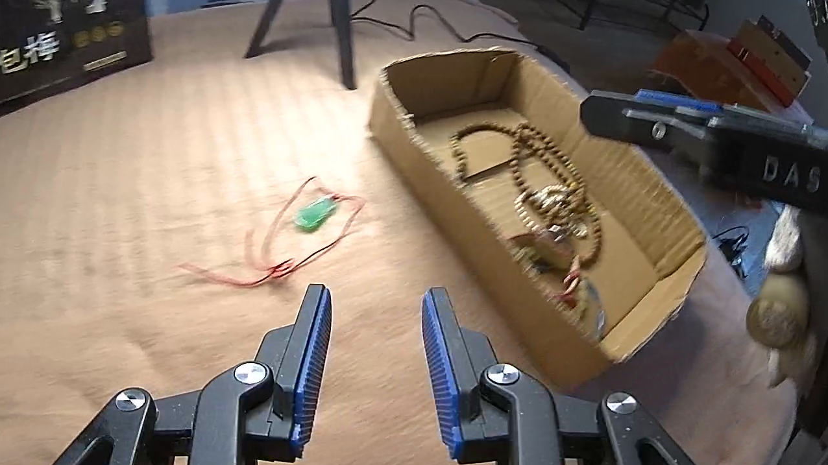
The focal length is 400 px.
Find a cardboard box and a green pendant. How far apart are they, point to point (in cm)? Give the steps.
Cardboard box: pixel (651, 257), depth ≈ 28.0 cm
Green pendant: pixel (313, 216), depth ≈ 27.3 cm
Gap in the image plane ≈ 28.2 cm
Depth gap = 28.0 - 27.3 = 0.7 cm
Straight-line distance = √(gap in the image plane² + depth gap²) = √(28.2² + 0.7²) = 28.2 cm
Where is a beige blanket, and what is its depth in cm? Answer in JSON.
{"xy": [53, 233], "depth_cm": 22.4}
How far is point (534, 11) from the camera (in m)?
1.556
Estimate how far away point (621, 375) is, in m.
0.220
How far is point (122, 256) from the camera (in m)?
0.227
